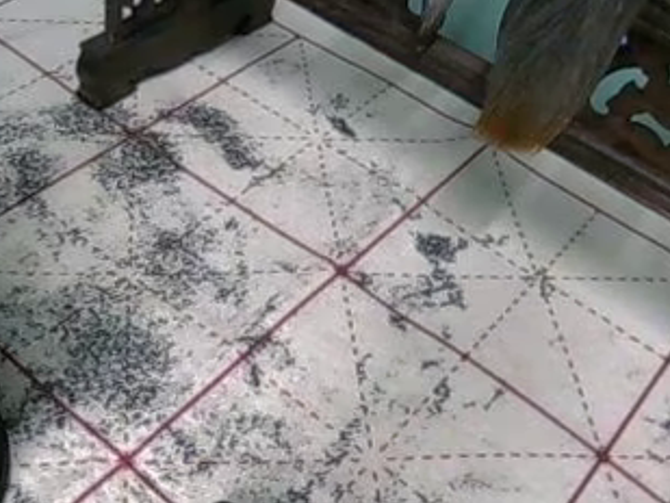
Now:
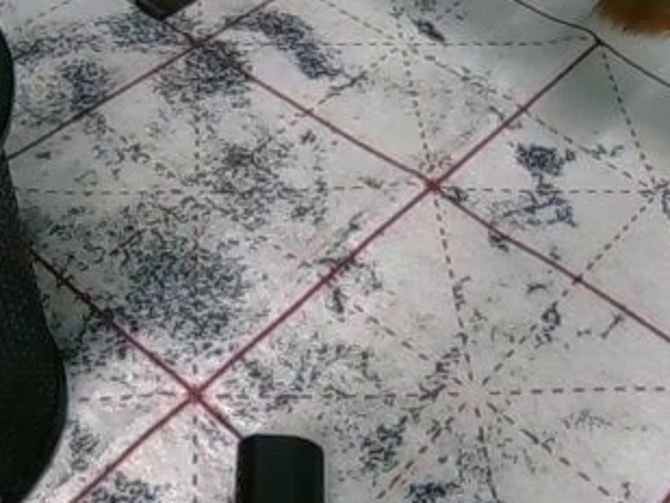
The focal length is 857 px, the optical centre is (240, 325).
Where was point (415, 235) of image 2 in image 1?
[324, 315]
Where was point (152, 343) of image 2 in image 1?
[88, 414]
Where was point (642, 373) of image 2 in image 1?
[518, 441]
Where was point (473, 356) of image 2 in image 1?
[373, 426]
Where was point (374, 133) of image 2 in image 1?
[290, 221]
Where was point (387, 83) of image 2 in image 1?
[303, 175]
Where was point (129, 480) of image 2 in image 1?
out of view
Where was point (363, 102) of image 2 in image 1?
[281, 192]
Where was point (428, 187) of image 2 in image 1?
[337, 272]
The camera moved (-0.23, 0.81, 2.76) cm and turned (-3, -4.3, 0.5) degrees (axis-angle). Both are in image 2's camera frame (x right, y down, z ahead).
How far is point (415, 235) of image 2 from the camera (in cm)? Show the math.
In image 1: (324, 315)
Lens distortion: small
With the camera's turn undone = (324, 315) rotated by (3, 4.3, -0.5) degrees = (390, 269)
Shift in y = 269 − 235 = 34 px
Pixels from centre = 269 − 325 = -56 px
Depth = (focal length × move down − pixels from centre × move ahead) / shift = (857 × 0.81 − (-56) × 2.76) / 34 = (694.17 − (-154.56)) / 34 = 848.73 / 34 = 25.0 cm
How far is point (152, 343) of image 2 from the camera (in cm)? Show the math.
In image 1: (88, 414)
Lens distortion: small
With the camera's turn undone = (88, 414) rotated by (3, 4.3, -0.5) degrees = (155, 369)
Shift in y = 369 − 343 = 26 px
Pixels from centre = 369 − 325 = 44 px
Depth = (focal length × move down − pixels from centre × move ahead) / shift = (857 × 0.81 − 44 × 2.76) / 26 = (694.17 − 121.44) / 26 = 572.73 / 26 = 22.0 cm
